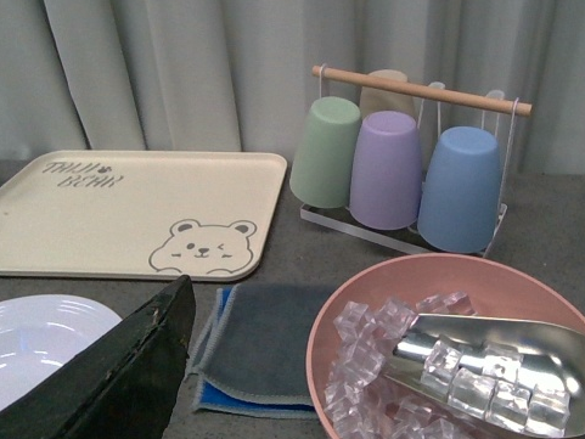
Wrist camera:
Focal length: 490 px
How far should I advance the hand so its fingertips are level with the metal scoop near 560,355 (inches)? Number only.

5.3

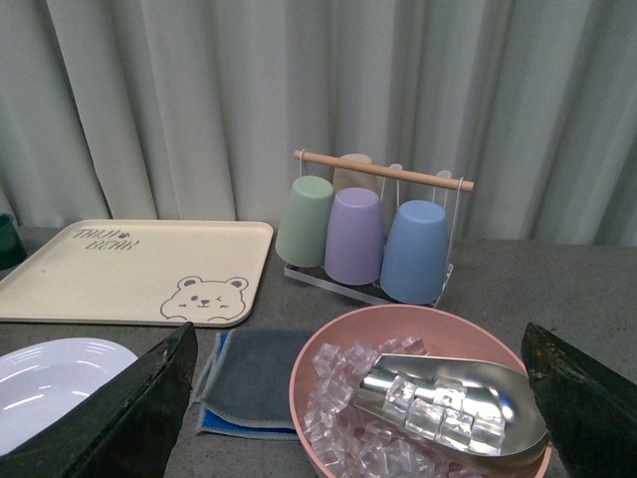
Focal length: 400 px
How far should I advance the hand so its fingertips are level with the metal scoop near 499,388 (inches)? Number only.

5.3

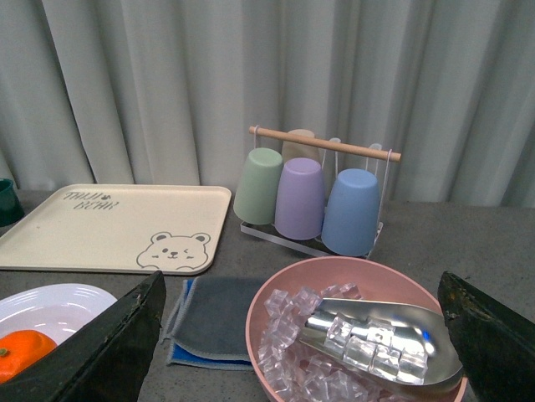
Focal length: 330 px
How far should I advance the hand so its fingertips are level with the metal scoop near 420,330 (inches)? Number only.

5.2

